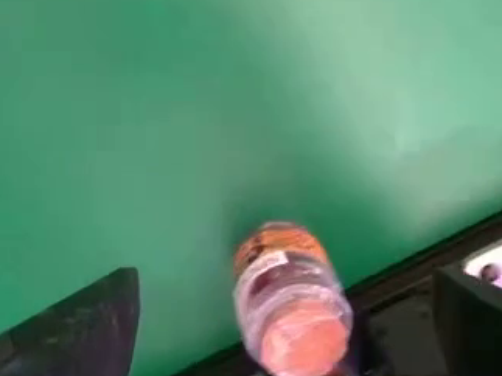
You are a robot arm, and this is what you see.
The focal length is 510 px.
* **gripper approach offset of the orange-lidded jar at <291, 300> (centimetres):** 5.9
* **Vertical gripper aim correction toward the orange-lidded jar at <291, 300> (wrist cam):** down
